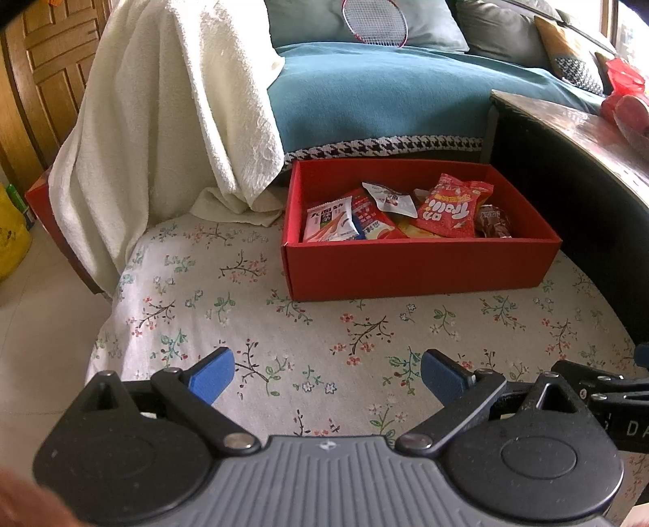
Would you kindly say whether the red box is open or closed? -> Open at the top
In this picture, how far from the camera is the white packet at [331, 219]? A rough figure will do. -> 13 inches.
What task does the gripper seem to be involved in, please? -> Handling packaged snacks in a container
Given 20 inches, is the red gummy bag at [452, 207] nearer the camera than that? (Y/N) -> Y.
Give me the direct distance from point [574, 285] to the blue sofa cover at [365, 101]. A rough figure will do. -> 14 inches.
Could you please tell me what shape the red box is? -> Rectangular
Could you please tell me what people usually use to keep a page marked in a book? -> A bookmark
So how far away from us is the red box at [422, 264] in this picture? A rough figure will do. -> 10 inches.
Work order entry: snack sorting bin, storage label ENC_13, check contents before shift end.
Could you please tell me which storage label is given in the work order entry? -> The storage label is ENC_13.
